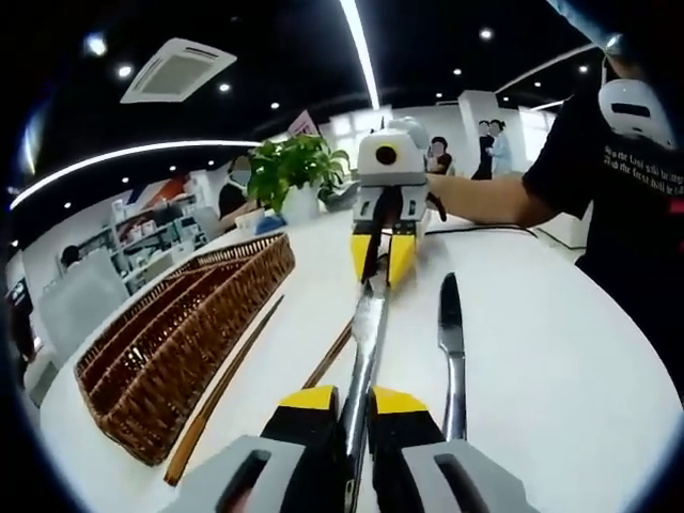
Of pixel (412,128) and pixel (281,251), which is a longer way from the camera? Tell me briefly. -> Of pixel (412,128) and pixel (281,251), the one sitting further away is pixel (281,251).
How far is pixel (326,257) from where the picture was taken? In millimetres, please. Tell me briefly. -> Measured from the camera, pixel (326,257) is 350 mm away.
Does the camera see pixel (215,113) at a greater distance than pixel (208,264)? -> yes
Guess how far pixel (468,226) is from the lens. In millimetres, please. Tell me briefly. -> The distance from the camera to pixel (468,226) is 348 mm.
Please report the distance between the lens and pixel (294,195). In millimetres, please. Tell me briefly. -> The range from the camera to pixel (294,195) is 676 mm.
